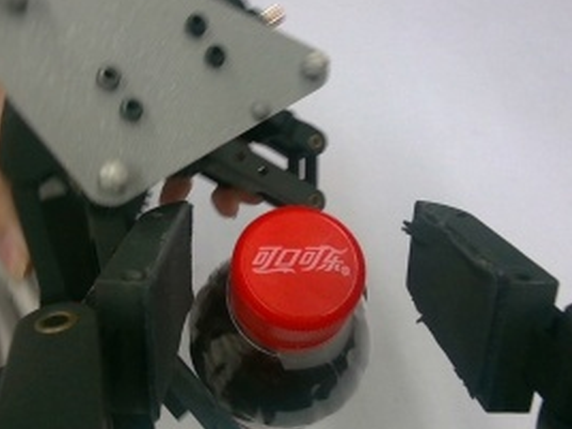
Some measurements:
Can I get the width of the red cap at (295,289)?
around 1.2 inches
